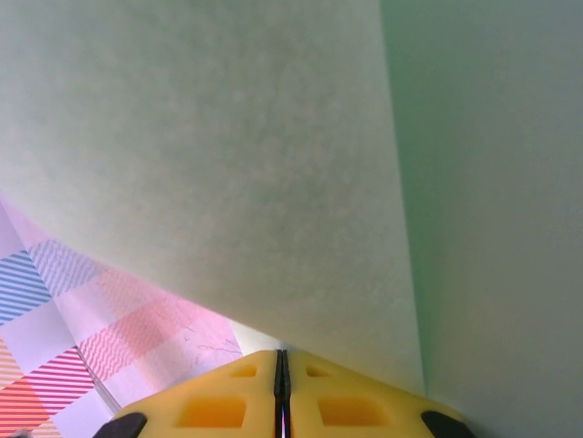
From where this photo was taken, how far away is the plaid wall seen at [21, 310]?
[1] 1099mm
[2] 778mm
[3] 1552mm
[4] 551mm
4

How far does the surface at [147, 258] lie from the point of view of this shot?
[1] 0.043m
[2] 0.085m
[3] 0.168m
2

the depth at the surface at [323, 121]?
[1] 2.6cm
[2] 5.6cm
2

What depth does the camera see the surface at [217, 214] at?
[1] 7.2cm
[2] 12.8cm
1

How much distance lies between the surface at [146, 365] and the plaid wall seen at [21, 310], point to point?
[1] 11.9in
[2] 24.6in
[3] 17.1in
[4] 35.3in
3

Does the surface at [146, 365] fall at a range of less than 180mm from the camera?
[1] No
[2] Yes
1

